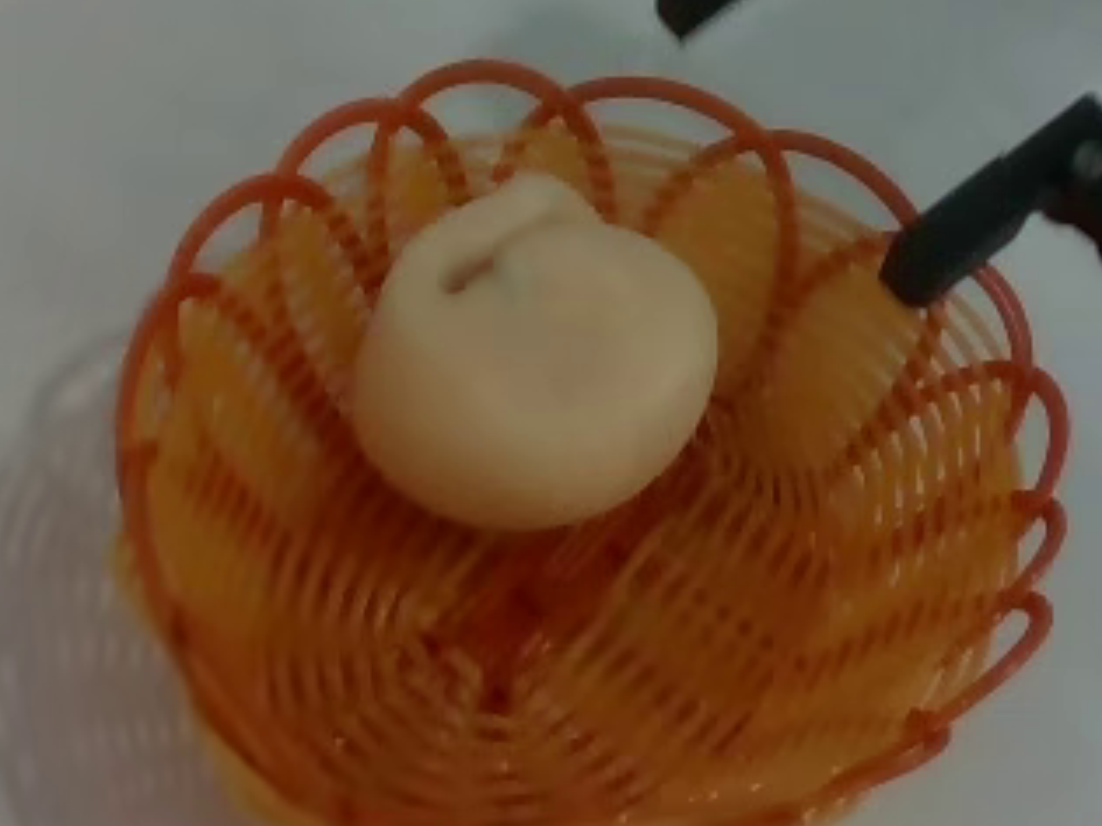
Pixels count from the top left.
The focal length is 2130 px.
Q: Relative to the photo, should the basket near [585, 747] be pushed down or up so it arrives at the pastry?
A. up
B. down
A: A. up
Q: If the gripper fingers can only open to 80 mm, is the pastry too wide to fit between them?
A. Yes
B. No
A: B. No
